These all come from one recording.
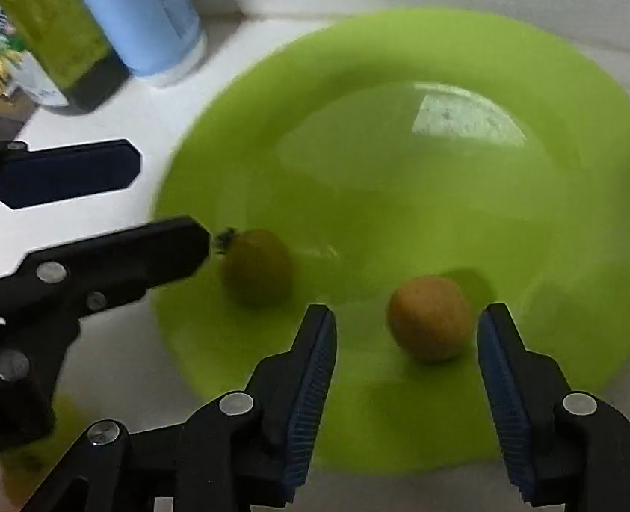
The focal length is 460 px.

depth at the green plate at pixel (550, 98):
17.6 cm
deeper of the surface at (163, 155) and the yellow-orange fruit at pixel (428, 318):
the surface at (163, 155)
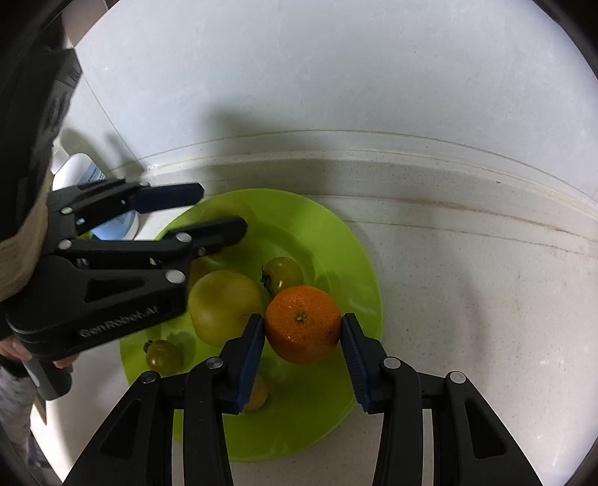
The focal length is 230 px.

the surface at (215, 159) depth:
20.2 cm
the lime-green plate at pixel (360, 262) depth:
15.2 cm
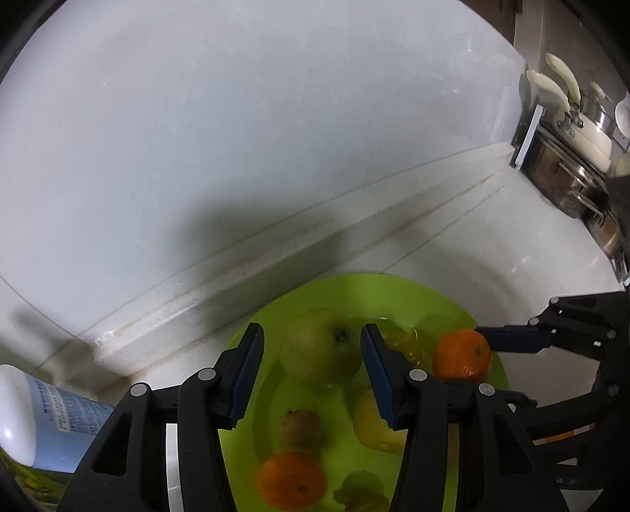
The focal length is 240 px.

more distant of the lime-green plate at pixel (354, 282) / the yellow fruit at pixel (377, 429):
the lime-green plate
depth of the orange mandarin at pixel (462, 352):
11.4 cm
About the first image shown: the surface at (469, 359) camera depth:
14.6 cm
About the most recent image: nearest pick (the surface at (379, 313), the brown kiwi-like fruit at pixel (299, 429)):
the brown kiwi-like fruit at pixel (299, 429)
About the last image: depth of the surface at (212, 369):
8.3 cm
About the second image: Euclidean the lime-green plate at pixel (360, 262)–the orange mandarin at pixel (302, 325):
6.9 cm
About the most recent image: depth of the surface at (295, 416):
12.1 cm
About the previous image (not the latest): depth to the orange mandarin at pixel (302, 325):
10.3 cm
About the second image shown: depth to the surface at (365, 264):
15.0 cm
